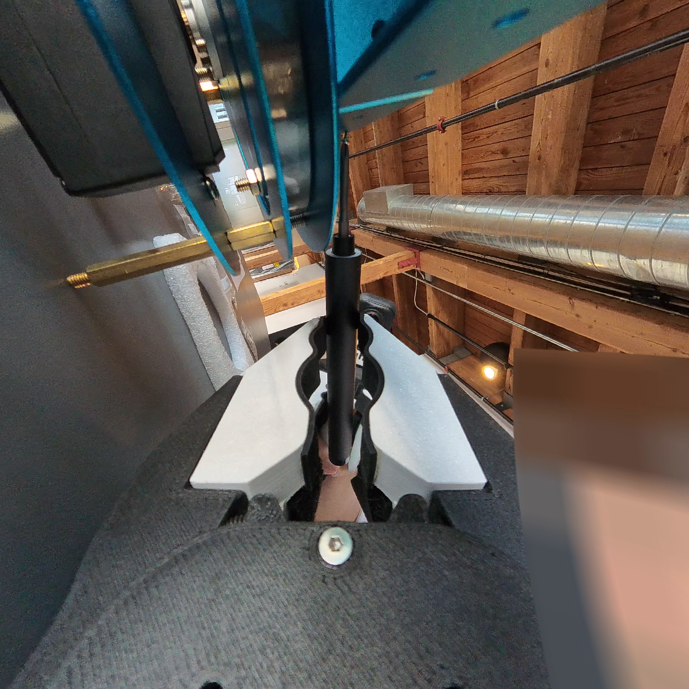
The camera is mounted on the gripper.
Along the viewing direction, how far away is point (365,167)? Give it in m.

~4.588 m

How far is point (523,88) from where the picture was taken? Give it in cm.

~214.6 cm

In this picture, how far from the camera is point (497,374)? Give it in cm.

~299.1 cm

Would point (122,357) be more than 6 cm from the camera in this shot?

yes

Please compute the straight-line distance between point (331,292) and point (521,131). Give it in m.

~3.034 m

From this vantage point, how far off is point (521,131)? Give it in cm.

~226.1 cm

